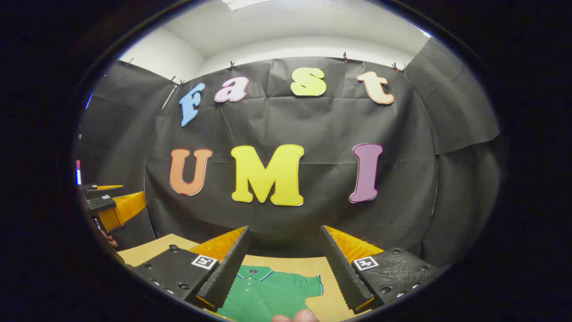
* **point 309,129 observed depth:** 64.5 centimetres
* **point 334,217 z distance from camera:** 60.7 centimetres
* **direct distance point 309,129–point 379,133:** 35.4 centimetres
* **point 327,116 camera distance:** 64.7 centimetres
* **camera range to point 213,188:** 65.8 centimetres
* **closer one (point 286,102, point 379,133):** Point 379,133
